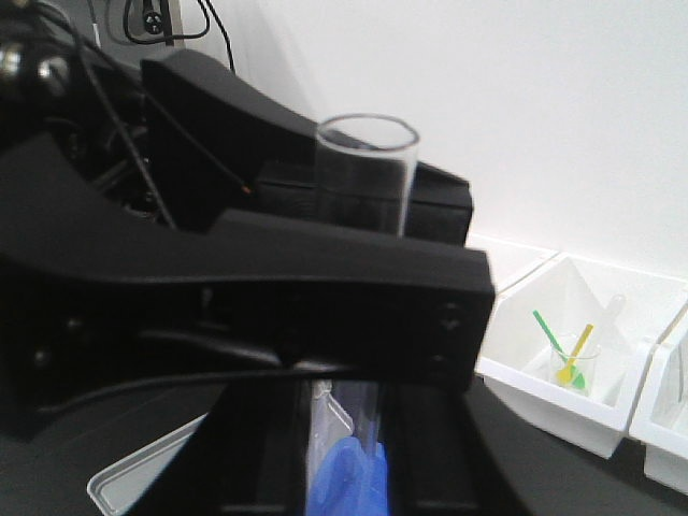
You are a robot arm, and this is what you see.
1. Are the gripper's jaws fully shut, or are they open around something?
Partly open, around a clear tube
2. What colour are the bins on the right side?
The bins on the right are white.
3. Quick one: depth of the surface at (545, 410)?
20.5 inches
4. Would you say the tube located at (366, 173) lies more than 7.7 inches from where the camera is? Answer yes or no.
no
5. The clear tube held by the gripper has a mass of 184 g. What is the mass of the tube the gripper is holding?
184 g
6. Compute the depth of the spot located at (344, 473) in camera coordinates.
4.2 inches
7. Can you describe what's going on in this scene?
A black gripper is holding a clear, tube-shaped object in front of the camera. Below it is a dark surface with a blue object on it, and to the right are white bins, one of which holds a clear cup with colourful utensils. A plain pale wall fills the background.
